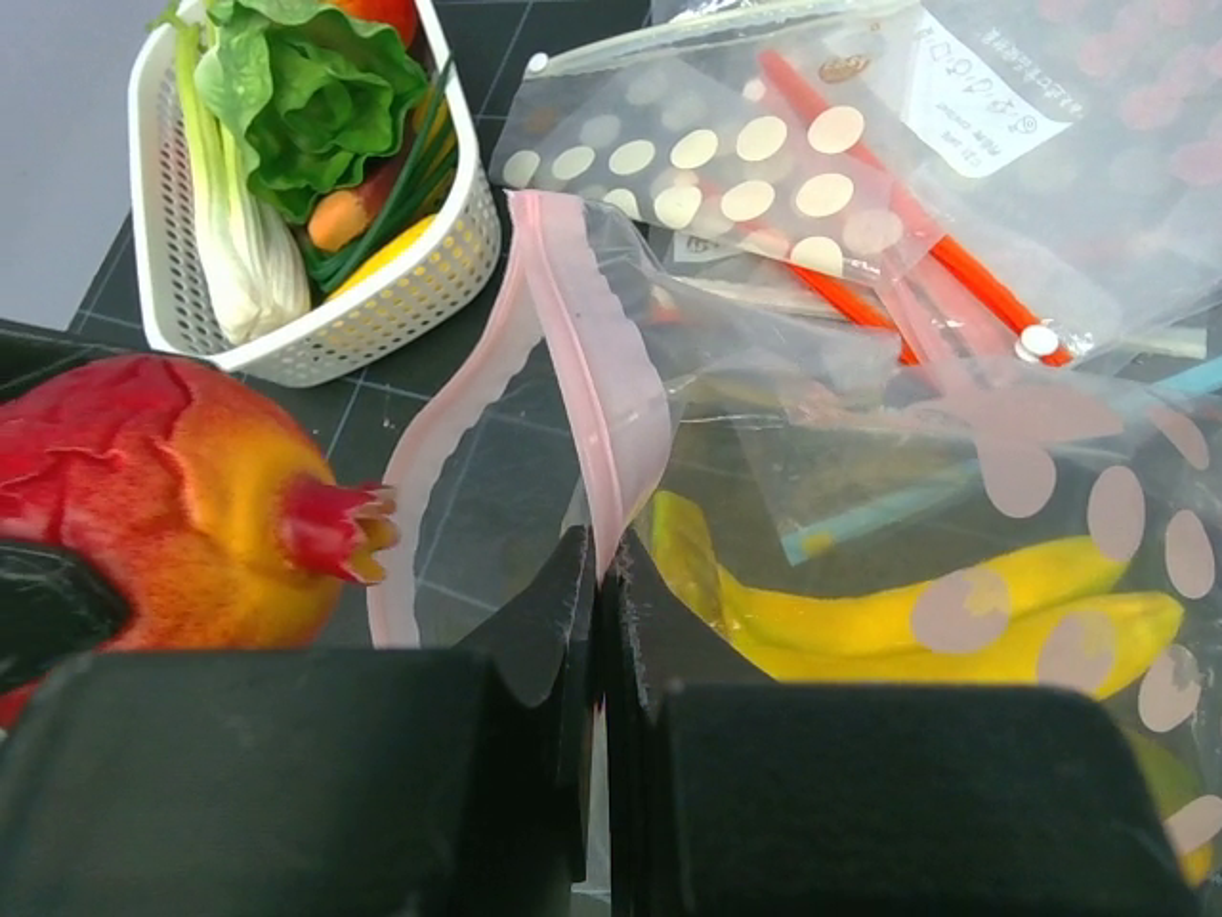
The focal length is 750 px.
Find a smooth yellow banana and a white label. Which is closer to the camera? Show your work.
Smooth yellow banana: at (1110, 639), depth ≈ 29.0 cm
White label: at (965, 109), depth ≈ 39.8 cm
Compare the depths: 29.0 < 39.8
Closer: smooth yellow banana
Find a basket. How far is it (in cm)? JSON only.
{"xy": [440, 276], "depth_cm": 43.3}
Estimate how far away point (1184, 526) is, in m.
0.308
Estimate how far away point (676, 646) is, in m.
0.087
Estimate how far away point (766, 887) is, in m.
0.028
